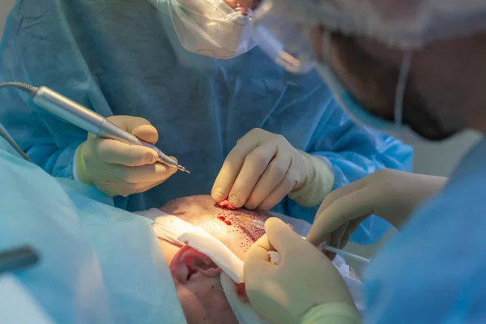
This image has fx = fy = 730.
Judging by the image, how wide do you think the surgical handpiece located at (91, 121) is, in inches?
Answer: roughly 0.8 in
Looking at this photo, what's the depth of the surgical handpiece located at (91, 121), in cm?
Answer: roughly 74.1 cm
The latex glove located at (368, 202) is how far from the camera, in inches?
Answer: roughly 28.2 in
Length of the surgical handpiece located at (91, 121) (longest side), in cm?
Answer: roughly 19.3 cm
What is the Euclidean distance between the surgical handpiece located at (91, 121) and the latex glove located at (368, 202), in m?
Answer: roughly 0.289 m
